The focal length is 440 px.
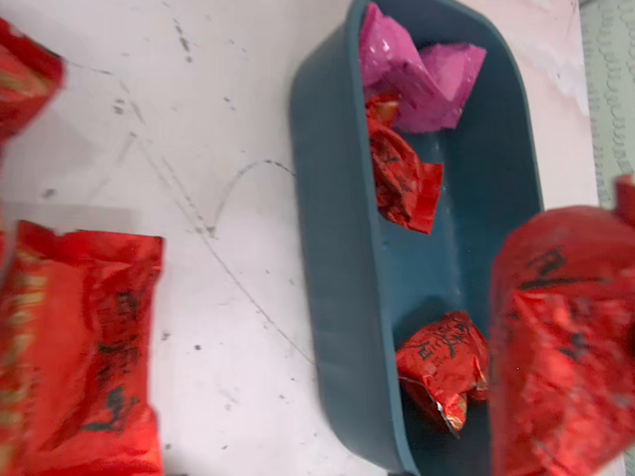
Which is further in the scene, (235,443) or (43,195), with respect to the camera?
(235,443)

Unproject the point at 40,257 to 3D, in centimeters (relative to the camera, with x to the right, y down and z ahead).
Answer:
(-10.0, 0.7, 15.1)

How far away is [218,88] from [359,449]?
18.8cm

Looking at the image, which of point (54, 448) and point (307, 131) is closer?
point (54, 448)

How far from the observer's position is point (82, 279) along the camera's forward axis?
157 mm

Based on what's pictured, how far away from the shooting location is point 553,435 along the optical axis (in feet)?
0.374

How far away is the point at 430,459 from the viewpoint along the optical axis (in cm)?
23.7

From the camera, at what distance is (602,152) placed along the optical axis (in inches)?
24.50

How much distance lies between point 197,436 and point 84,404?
2.83 inches

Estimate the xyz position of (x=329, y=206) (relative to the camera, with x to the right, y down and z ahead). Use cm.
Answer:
(0.5, -1.5, 22.4)

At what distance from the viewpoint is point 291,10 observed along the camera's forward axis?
10.56 inches

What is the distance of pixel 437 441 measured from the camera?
0.256 m

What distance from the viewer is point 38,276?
5.82 inches

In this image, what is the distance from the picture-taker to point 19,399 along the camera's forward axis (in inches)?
5.16

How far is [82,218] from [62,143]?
3.0cm

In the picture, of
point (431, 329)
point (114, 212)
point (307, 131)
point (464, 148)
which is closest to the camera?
point (114, 212)

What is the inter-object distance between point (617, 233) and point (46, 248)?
0.176 metres

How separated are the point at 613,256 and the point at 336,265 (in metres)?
0.129

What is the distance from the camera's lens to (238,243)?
0.731 feet

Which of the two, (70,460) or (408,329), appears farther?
(408,329)

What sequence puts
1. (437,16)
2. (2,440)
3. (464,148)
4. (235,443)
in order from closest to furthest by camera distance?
(2,440)
(235,443)
(437,16)
(464,148)

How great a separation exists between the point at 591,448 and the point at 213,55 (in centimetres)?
21.7

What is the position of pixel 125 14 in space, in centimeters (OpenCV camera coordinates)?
(-8.9, -9.7, 20.1)
